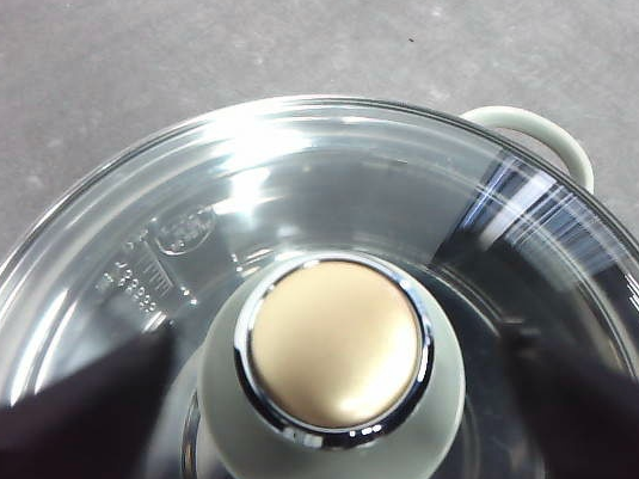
How far off is the knob at <335, 356> from the spot at pixel <301, 460>, in cm? Just the number.
Answer: 2.9
What's the camera depth reading for the knob at <335, 356>, in cm? Just the number.
Answer: 12.4
Range to the spot at pixel <191, 306>, in cm? Just the number.
Answer: 23.0
Say how far the spot at pixel <206, 204> is from the spot at pixel <540, 305>. (Unit: cm) Just the number.
Answer: 14.1
Report the depth value at the spot at pixel <392, 169>. (Unit: cm) Just the number.
Answer: 22.6
